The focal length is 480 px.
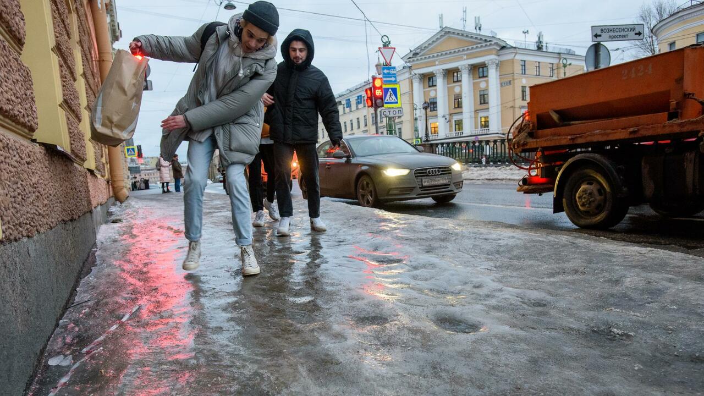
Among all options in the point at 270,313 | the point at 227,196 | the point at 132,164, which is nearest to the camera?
the point at 270,313

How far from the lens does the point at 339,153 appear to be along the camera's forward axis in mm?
7355

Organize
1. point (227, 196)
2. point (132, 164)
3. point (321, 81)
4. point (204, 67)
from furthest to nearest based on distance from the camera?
point (132, 164), point (227, 196), point (321, 81), point (204, 67)

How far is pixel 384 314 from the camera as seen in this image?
2.40 metres

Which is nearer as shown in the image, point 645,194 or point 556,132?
point 645,194

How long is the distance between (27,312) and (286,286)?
4.84 ft

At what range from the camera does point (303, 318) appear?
2.39 m

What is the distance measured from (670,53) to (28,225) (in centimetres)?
556

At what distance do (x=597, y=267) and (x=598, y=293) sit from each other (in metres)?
0.58

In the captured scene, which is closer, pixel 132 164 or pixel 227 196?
pixel 227 196

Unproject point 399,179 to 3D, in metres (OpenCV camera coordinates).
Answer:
(0.81, -0.31, 8.20)

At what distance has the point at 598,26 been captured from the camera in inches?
367

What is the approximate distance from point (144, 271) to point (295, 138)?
77.9 inches

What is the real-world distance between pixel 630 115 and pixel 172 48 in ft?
15.5

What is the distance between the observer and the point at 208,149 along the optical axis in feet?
11.4

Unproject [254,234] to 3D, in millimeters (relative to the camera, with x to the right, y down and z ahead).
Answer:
(-1037, 391, 5133)

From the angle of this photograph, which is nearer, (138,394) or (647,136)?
(138,394)

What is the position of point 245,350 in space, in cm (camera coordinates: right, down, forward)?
(-45, 64, 202)

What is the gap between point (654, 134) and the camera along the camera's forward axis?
4.85m

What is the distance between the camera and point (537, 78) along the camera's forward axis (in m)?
64.4

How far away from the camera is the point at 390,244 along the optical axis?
167 inches

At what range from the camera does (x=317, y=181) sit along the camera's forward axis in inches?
205

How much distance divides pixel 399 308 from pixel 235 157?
1656mm
